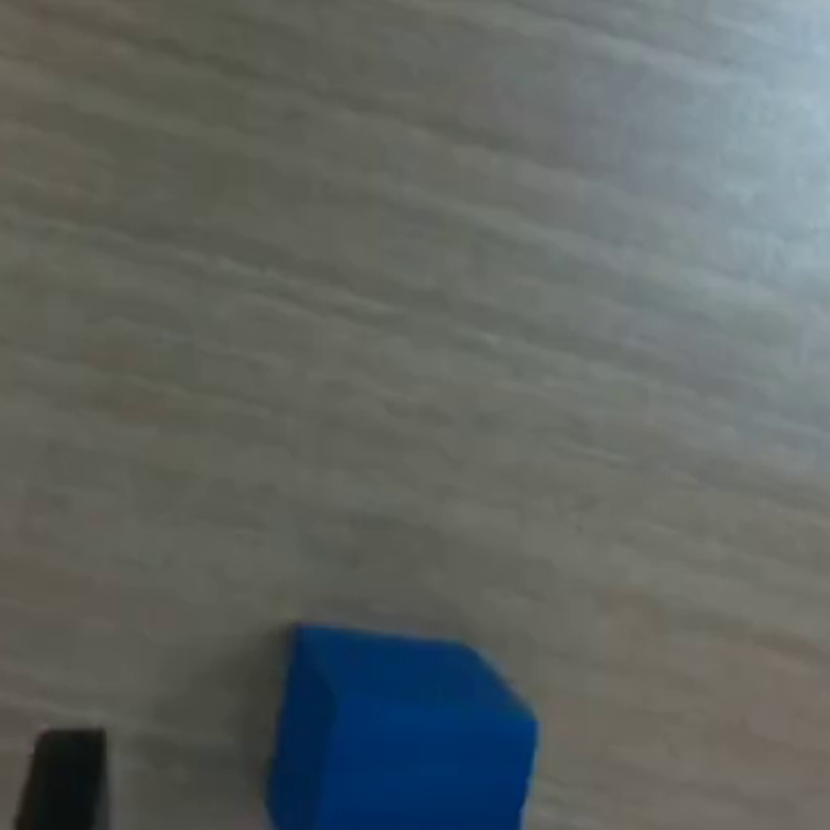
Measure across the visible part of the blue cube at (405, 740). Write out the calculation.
Physical size ≈ 3.3 cm
Edges: (281, 725), (534, 756)
Apparent size = √((534 - 281)² + (756 - 725)²) = 255 px
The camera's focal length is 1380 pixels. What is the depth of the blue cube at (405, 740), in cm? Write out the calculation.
Depth = focal length × physical size / apparent size = 1380 × 3.3 / 255 = 17.9 cm
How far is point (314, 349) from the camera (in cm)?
18.5
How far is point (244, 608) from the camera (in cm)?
18.6
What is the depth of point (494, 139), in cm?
18.5
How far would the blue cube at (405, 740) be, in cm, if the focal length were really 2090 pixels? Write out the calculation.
Depth = focal length × physical size / apparent size = 2090 × 3.3 / 255 = 27.0 cm
